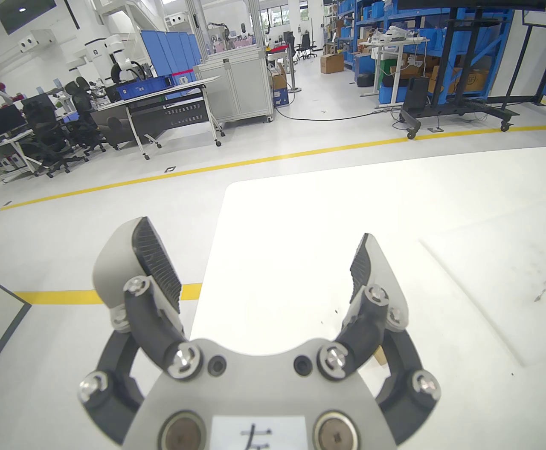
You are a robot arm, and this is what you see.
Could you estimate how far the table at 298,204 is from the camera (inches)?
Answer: Roughly 16.9 inches.
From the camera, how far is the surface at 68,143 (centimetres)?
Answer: Roughly 332.4 centimetres.
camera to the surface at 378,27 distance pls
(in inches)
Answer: Roughly 126.0 inches.
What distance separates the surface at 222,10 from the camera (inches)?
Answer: Roughly 142.5 inches.
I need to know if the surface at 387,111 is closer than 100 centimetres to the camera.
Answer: No.
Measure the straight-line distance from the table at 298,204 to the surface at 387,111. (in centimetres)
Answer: Roughly 288.8 centimetres.
